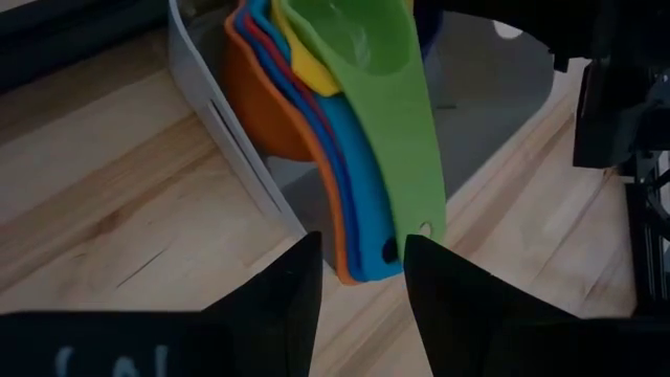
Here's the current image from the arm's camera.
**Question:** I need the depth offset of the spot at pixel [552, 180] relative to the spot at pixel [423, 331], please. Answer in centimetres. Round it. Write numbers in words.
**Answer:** Thirty-one centimetres

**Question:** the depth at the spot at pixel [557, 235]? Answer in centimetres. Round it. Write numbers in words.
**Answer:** Forty-two centimetres

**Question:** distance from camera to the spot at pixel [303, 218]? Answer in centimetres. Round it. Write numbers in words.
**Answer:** Twenty-two centimetres

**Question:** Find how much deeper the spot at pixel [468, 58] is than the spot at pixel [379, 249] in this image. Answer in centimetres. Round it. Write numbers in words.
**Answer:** Fourteen centimetres

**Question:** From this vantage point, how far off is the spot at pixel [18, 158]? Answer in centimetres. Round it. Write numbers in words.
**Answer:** Fourteen centimetres

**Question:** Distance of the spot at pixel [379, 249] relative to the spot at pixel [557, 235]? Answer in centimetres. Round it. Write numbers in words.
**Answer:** Thirty-nine centimetres

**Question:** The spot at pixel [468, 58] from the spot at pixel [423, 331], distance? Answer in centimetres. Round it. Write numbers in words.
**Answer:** Twenty-five centimetres

